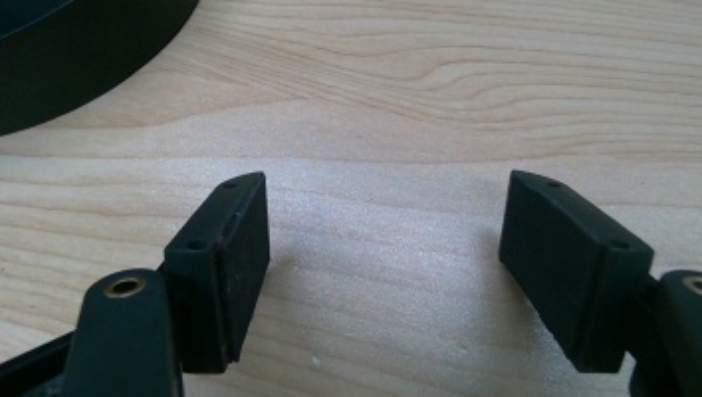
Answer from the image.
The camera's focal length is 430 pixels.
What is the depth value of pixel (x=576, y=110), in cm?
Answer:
It's about 12.5 centimeters away.
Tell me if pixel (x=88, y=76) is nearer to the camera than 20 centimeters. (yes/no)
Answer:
yes
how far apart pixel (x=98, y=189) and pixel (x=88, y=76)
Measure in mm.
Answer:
Around 38 millimeters.
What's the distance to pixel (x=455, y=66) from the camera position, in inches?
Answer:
5.3 inches from the camera.
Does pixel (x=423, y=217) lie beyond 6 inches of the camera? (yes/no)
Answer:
no
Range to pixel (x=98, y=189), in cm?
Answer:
Pixel (x=98, y=189) sits about 12.3 centimeters away.
